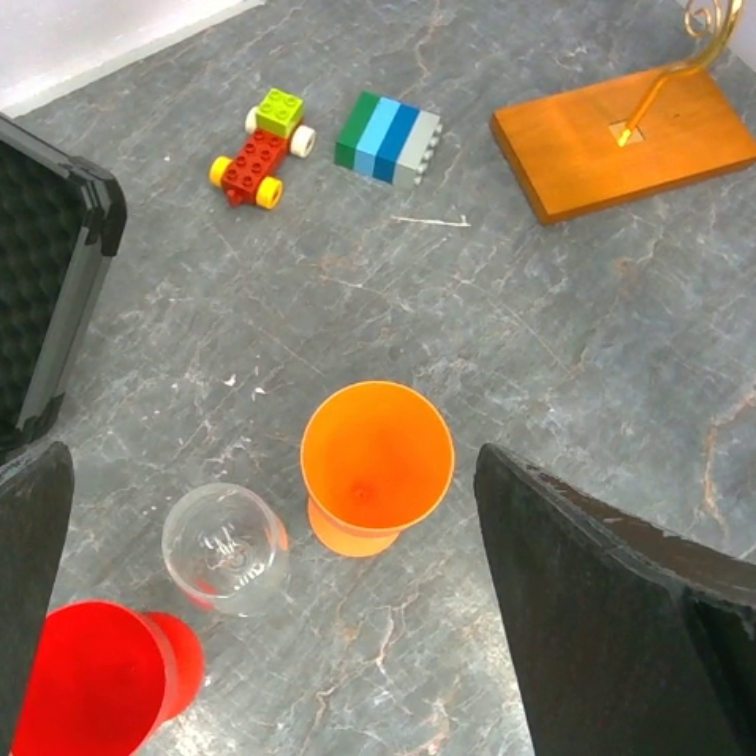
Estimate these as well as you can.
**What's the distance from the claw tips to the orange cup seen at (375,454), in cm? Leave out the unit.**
30.2

